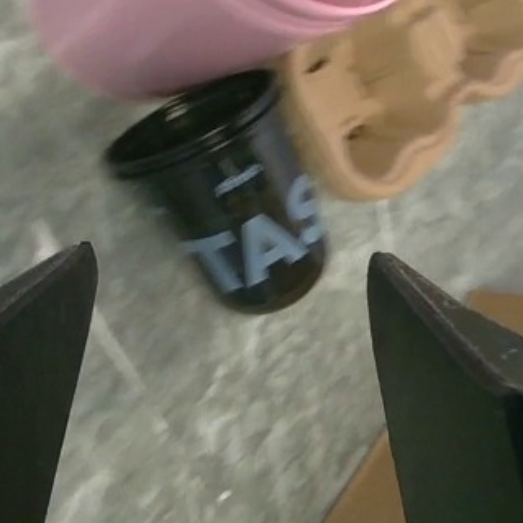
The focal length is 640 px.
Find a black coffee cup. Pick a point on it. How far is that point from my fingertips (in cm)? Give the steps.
Where the fingertips would meet: at (229, 265), depth ≈ 14.9 cm
Black coffee cup: at (212, 156), depth ≈ 26.0 cm
Forward = object depth − fingertip depth = 26.0 − 14.9 = 11.1 cm
Right of the fingertips ≈ -1.2 cm
Down from the fingertips ≈ -3.1 cm
Distance = √(forward² + right² + down²) = √(11.1² + (-1.2)² + (-3.1)²) = 11.6 cm
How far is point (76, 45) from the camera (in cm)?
28.5
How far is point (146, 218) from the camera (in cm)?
32.8
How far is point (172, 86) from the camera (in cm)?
29.3
